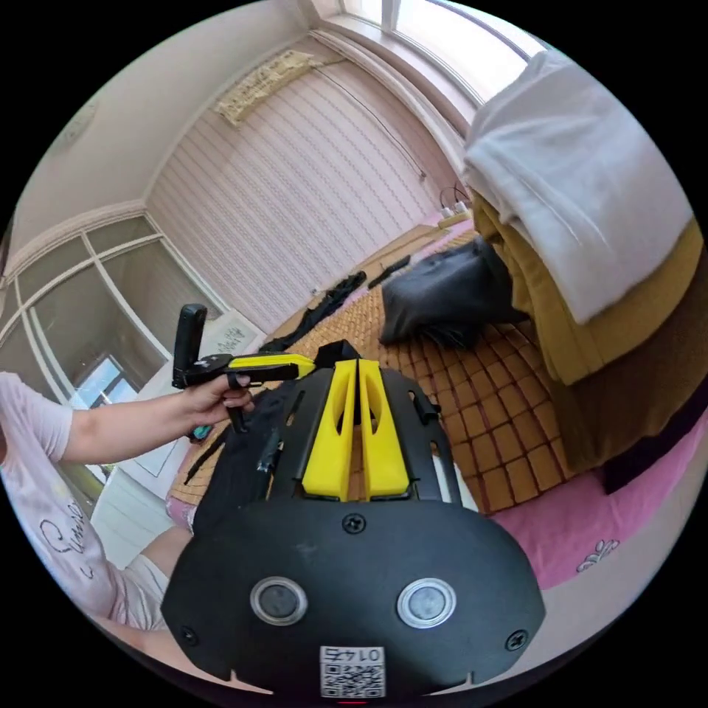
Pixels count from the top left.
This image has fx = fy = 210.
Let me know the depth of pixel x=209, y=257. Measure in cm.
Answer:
About 188.0 centimetres.
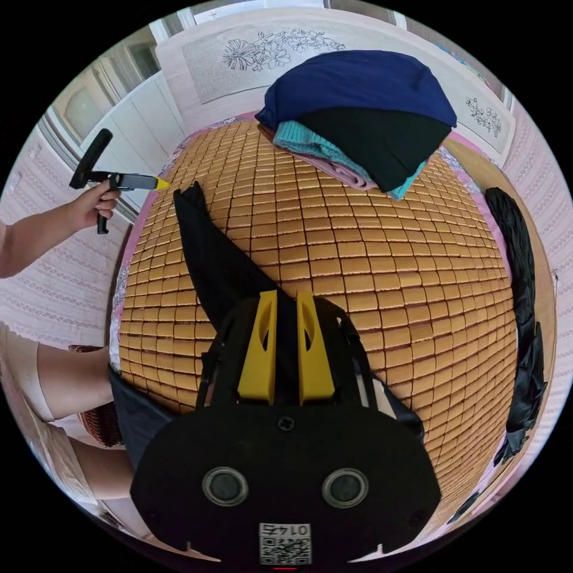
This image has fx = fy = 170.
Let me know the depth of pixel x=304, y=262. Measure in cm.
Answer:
About 23.2 centimetres.
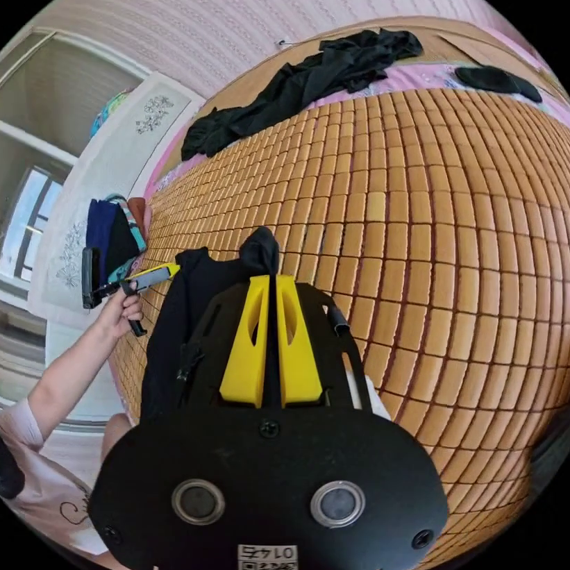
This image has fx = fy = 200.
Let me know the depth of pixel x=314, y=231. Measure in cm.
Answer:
About 24.8 centimetres.
